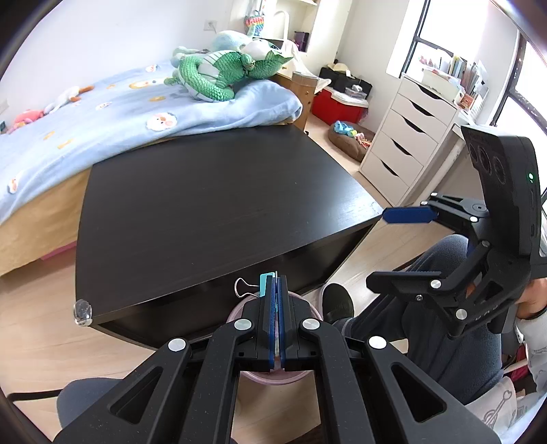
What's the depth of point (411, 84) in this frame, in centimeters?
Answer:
66.8 centimeters
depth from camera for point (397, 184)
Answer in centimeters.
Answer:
100.1 centimeters
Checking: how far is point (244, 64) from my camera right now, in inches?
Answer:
19.1 inches
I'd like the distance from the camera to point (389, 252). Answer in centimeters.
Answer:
86.2 centimeters
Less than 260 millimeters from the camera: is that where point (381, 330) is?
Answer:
no
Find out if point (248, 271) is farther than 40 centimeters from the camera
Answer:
no
